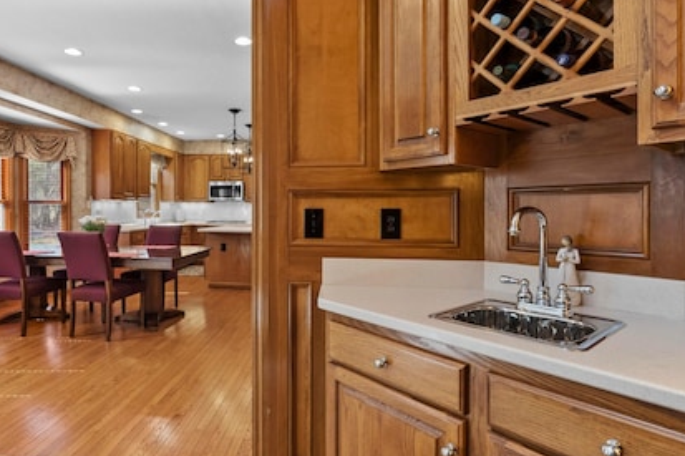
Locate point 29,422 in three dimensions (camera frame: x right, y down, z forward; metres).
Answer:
(-1.71, 1.06, 2.58)

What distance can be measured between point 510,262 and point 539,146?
42 cm

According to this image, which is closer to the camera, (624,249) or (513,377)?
(513,377)

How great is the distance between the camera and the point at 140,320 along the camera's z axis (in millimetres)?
4790

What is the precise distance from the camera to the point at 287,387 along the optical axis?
6.51ft

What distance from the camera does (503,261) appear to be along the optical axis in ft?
6.40

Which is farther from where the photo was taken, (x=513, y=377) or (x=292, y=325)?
(x=292, y=325)

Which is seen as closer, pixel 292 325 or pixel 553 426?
pixel 553 426

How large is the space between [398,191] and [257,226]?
0.57m

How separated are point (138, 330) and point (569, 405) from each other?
431 cm

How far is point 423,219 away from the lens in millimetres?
1983

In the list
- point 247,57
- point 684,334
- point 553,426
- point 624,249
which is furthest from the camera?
point 247,57

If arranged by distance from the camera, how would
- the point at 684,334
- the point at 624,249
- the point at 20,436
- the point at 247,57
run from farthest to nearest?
the point at 247,57, the point at 20,436, the point at 624,249, the point at 684,334

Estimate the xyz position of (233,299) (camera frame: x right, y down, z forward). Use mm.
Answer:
(-1403, 898, 6278)

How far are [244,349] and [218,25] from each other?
2673mm

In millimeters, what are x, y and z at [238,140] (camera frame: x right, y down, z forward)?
(-2049, -1709, 9546)

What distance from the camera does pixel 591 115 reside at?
5.28 feet

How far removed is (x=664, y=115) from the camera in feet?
3.98

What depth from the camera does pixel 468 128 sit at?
172 cm

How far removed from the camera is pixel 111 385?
3.19 metres

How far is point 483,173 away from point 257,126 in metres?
0.88

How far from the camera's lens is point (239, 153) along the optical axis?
9405 mm

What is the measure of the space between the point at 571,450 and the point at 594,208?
2.99 ft
